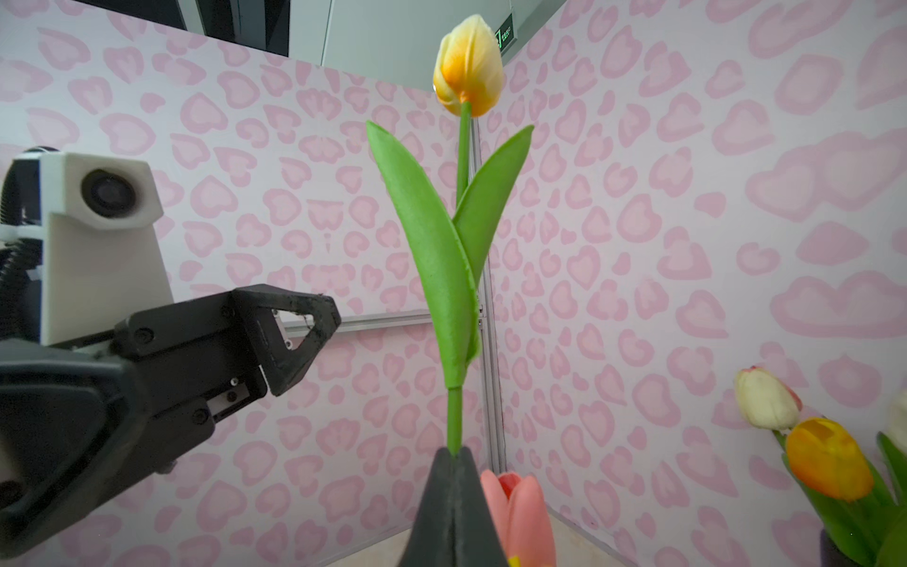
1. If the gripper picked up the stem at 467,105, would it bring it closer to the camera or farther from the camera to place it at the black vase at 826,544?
farther
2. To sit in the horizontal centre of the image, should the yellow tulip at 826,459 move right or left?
left
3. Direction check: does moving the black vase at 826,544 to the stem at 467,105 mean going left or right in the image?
left
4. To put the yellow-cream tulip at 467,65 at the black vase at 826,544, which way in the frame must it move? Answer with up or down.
down
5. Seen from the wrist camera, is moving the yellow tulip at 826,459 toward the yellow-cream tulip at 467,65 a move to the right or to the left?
left
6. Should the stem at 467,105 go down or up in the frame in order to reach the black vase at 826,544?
down
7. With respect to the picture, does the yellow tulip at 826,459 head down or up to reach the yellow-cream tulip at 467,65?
up
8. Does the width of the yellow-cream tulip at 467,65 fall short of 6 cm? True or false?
true
